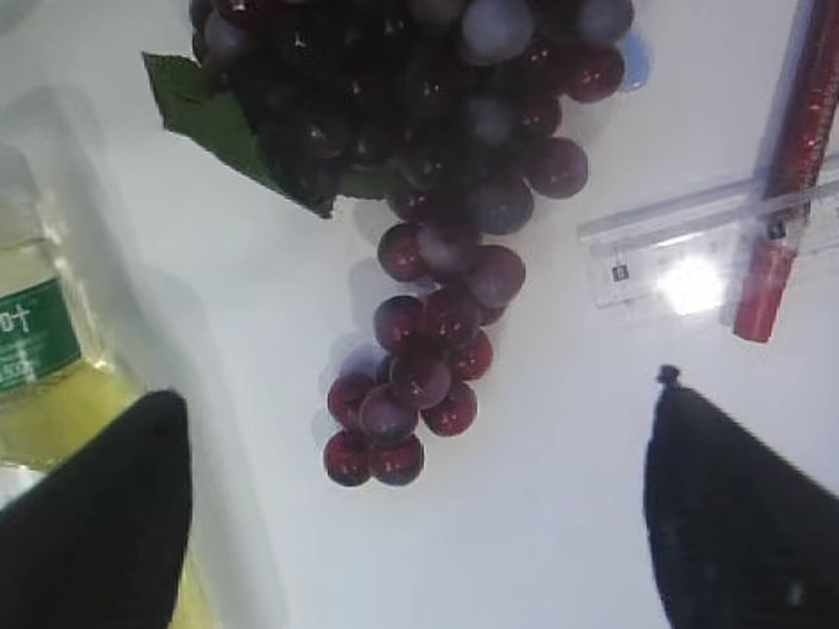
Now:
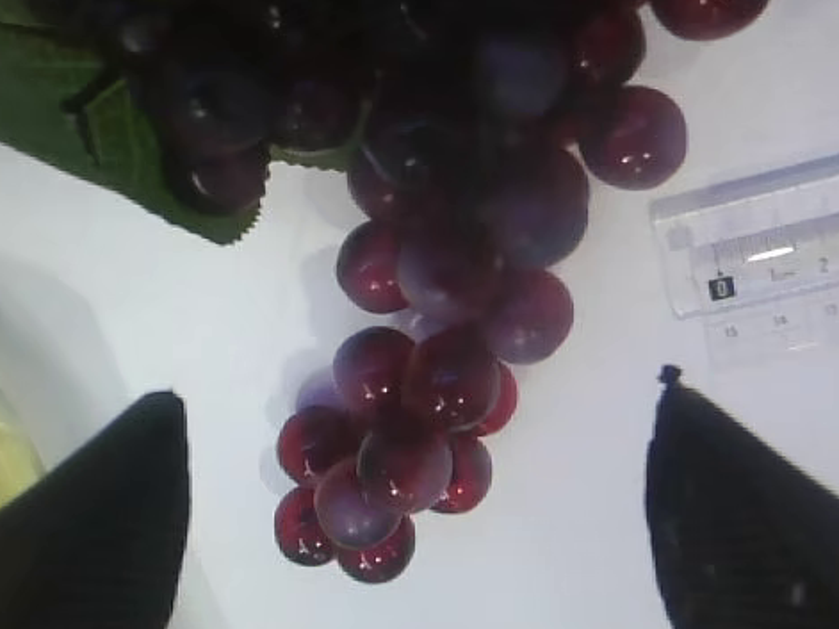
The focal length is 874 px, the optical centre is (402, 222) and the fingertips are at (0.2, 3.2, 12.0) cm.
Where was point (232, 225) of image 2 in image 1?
[322, 208]
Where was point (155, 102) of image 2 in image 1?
[284, 135]
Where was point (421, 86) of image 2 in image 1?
[434, 129]
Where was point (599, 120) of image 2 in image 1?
[537, 157]
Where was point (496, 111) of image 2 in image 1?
[475, 144]
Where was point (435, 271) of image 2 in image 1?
[441, 236]
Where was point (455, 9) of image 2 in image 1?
[452, 85]
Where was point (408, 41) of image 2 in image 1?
[426, 103]
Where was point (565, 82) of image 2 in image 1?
[514, 125]
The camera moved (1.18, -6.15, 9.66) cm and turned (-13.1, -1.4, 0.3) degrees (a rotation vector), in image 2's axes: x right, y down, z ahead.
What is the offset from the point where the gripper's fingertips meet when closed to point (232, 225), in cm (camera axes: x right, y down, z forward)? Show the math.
In image 1: (322, 208)
Lens distortion: small
With the camera's turn undone = (322, 208) rotated by (13.1, 1.4, -0.3) degrees = (341, 4)
Shift in y = 4 − 225 = -221 px
Pixels from centre = 4 − 222 = -218 px
Depth = (focal length × move down − pixels from centre × move ahead) ÷ shift = (874 × (-6.15) − (-218) × 9.66) ÷ (-221) = (-5375.1 − (-2105.88)) ÷ (-221) = -3269.22 ÷ (-221) = 14.8 cm
Right of the camera = (x − centre x) × depth ÷ focal length = (232 − 402) × 14.8 ÷ 874 = -2.9 cm
Down from the camera = (y − centre y) × depth ÷ focal length = (225 − 222) × 14.8 ÷ 874 = 0.1 cm
Offset = (right, down, depth) − fingertips = (-2.9, 0.1, 14.8) − (0.2, 3.2, 12.0) = (-3.1, -3.1, 2.8) cm
Between the fingers? no
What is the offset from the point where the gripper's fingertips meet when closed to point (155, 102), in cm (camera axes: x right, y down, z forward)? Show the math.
In image 1: (284, 135)
Lens distortion: small
With the camera's turn undone = (284, 135) rotated by (13.1, 1.4, -0.3) degrees = (299, -74)
Shift in y = -74 − 102 = -176 px
Pixels from centre = -74 − 222 = -296 px
Depth = (focal length × move down − pixels from centre × move ahead) ÷ shift = (874 × (-6.15) − (-296) × 9.66) ÷ (-176) = (-5375.1 − (-2859.36)) ÷ (-176) = -2515.74 ÷ (-176) = 14.3 cm
Right of the camera = (x − centre x) × depth ÷ focal length = (155 − 402) × 14.3 ÷ 874 = -4.0 cm
Down from the camera = (y − centre y) × depth ÷ focal length = (102 − 222) × 14.3 ÷ 874 = -2.0 cm
Offset = (right, down, depth) − fingertips = (-4.0, -2.0, 14.3) − (0.2, 3.2, 12.0) = (-4.2, -5.2, 2.3) cm
Between the fingers? no
